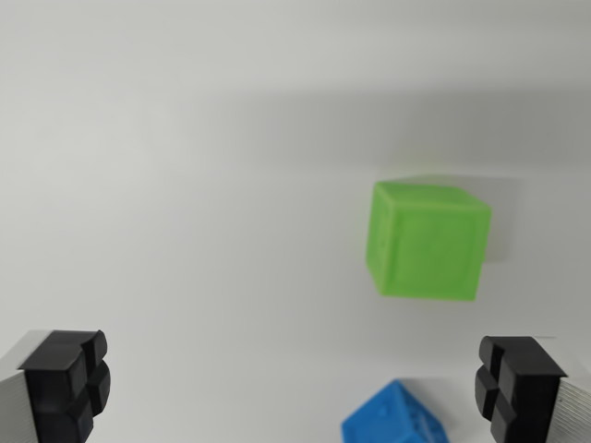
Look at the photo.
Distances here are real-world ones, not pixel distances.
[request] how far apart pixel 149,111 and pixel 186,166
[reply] 1.6 inches.
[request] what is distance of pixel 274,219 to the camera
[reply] 12.1 inches.
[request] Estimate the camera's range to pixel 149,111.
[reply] 11.4 inches.
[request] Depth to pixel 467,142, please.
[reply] 11.6 inches.
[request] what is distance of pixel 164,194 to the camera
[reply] 11.9 inches.
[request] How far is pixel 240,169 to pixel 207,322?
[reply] 4.3 inches.
